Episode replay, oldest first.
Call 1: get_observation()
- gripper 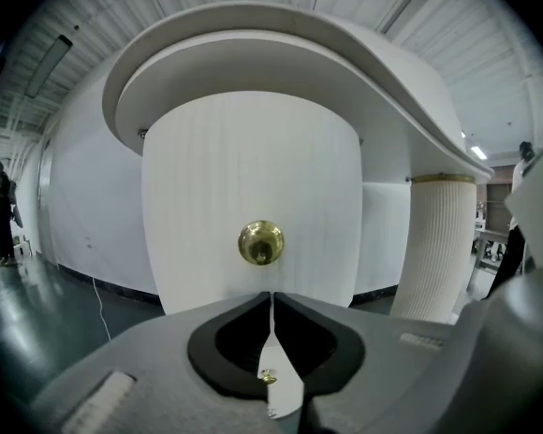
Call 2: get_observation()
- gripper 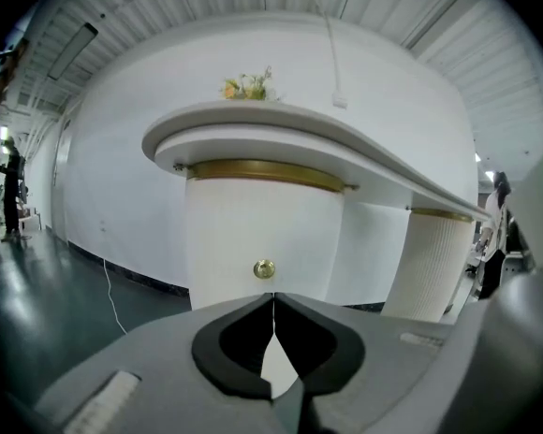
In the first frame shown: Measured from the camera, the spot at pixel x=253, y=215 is 110mm away.
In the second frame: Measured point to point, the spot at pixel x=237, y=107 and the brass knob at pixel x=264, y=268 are 175mm apart.
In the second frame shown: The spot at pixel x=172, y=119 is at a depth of 105mm.
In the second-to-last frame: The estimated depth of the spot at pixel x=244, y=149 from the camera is 108mm.
